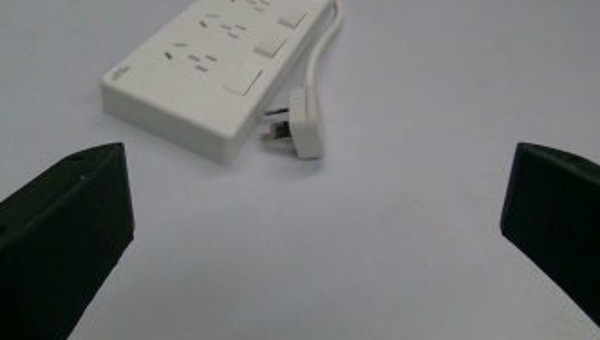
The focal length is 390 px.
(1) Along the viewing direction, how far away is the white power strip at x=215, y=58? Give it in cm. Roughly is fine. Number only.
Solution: 25
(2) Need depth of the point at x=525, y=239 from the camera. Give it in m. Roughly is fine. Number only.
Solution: 0.09
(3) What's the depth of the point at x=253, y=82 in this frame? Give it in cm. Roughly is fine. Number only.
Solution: 24
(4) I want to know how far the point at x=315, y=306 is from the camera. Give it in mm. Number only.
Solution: 192
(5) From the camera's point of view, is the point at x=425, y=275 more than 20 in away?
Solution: Nope.
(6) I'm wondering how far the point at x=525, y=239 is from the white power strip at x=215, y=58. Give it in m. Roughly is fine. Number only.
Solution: 0.21
